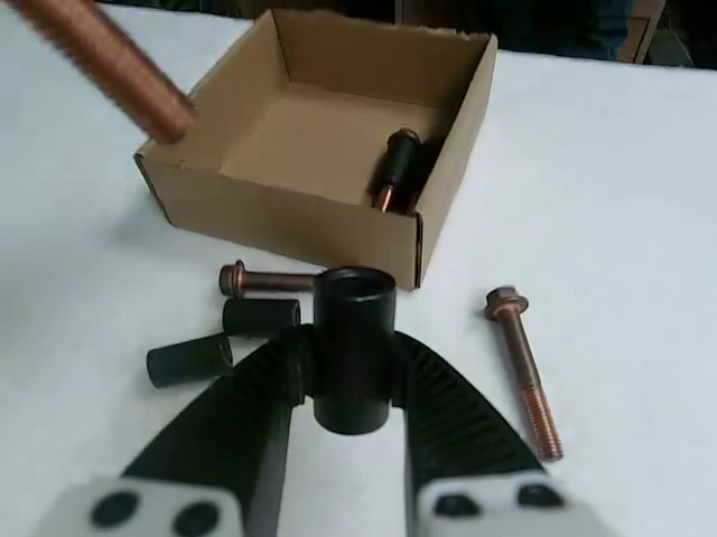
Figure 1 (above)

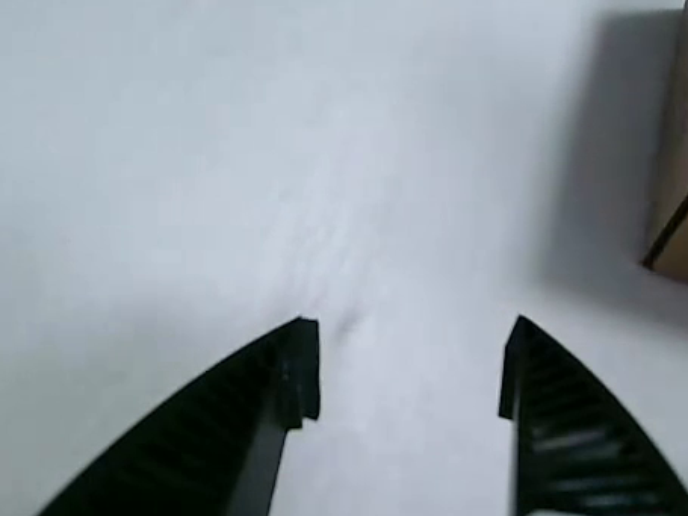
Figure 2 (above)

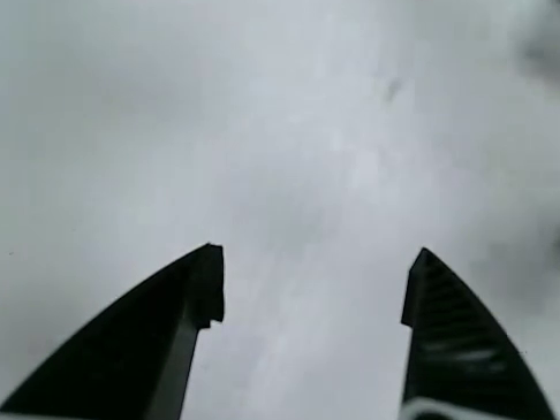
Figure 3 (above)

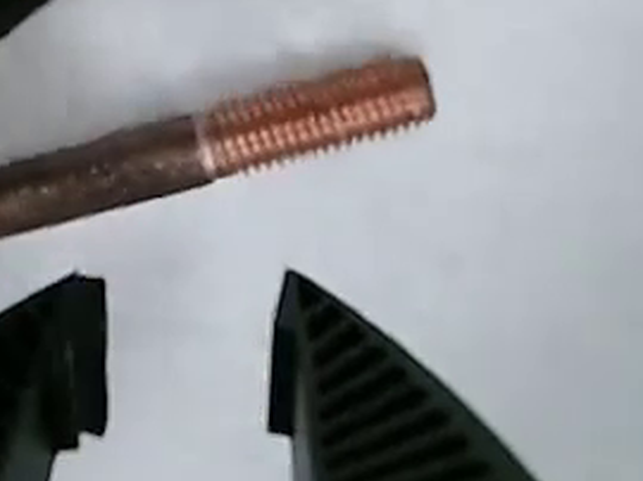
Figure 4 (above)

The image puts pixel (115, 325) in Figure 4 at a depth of 17.5 cm.
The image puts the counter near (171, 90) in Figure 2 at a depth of 26.3 cm.
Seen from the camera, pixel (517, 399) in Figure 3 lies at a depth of 8.5 cm.
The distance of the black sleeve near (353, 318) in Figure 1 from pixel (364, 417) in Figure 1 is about 3.0 cm.
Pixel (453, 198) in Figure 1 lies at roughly 29.1 cm from the camera.
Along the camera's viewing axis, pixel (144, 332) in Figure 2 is 20.7 cm out.
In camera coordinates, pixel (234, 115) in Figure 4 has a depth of 14.5 cm.
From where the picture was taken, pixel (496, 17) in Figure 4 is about 14.6 cm away.
